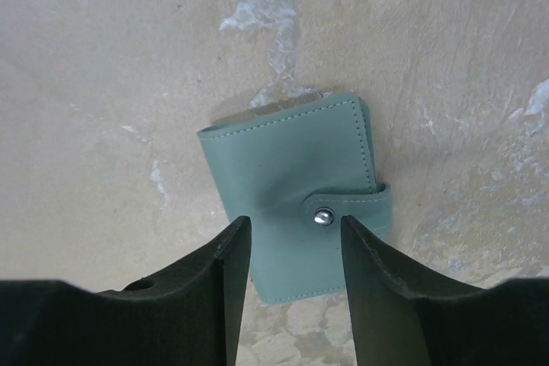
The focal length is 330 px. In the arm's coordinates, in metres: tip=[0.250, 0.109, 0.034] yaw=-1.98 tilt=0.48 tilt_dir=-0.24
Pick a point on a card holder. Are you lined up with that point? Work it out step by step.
Card holder: pixel (293, 171)
Spot straight below the gripper: (298, 208)
Offset right in the image ≈ -0.003 m
Offset up in the image ≈ 0.019 m
Image right, in the arm's axes = (cos(yaw), sin(yaw)) = (cos(-1.98), sin(-1.98)) = (-0.398, -0.917)
Image up, in the arm's axes = (-sin(yaw), cos(yaw)) = (0.917, -0.398)
Move = offset right * image right + offset up * image up = -0.003 * (-0.398, -0.917) + 0.019 * (0.917, -0.398) = (0.019, -0.005) m
Target = tip + move = (0.250, 0.109) + (0.019, -0.005) = (0.269, 0.104) m
Distance to move = sqrt(0.019^2 + (-0.005)^2) = 0.01965 m
Lined up (within 0.02 m)? 0.01965 < 0.02, so yes
